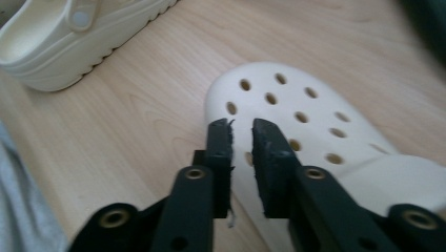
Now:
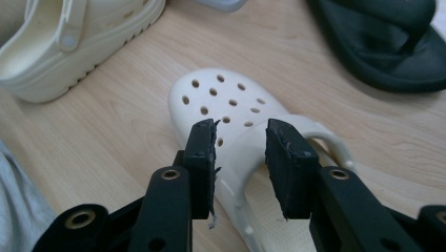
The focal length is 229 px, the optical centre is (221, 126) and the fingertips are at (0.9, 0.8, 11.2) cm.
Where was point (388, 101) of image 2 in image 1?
out of view
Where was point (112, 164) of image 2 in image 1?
[129, 175]
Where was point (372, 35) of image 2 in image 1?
out of view
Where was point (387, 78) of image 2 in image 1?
out of view
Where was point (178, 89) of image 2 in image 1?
[220, 91]
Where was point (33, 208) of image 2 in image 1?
[38, 219]
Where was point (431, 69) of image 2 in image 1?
out of view
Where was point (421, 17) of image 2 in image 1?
out of view
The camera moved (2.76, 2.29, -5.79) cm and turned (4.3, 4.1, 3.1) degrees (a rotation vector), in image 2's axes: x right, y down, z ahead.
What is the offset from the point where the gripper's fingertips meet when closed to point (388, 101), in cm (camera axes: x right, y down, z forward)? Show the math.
Match in image 1: out of view, so can't triangulate
Depth: about 24.6 cm
Right of the camera: about 18.1 cm
Down from the camera: about -2.7 cm
Offset = (right, down, depth) - fingertips = (18.1, -2.7, 24.6) - (0.9, 0.8, 11.2) = (17.2, -3.5, 13.4) cm
If I closed now, would that point be between the fingertips? no
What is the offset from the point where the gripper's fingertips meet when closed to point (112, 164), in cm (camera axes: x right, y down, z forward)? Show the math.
Match in image 1: (129, 175)
Lens distortion: small
With the camera's turn undone = (129, 175) rotated by (-4.3, -4.1, -3.1) degrees = (111, 201)
Disparity in y = 201 - 164 = 37 px
Pixels from centre = 201 - 126 = 75 px
Depth = (focal length * move down - pixels from centre * move ahead) / disparity = (229 * 2.29 - 75 * (-5.79)) / 37 = (524.41 - (-434.25)) / 37 = 958.66 / 37 = 25.9 cm
Right of the camera: about -12.5 cm
Down from the camera: about 4.3 cm
Offset = (right, down, depth) - fingertips = (-12.5, 4.3, 25.9) - (0.9, 0.8, 11.2) = (-13.4, 3.5, 14.7) cm
If I closed now, would that point be between the fingertips? no
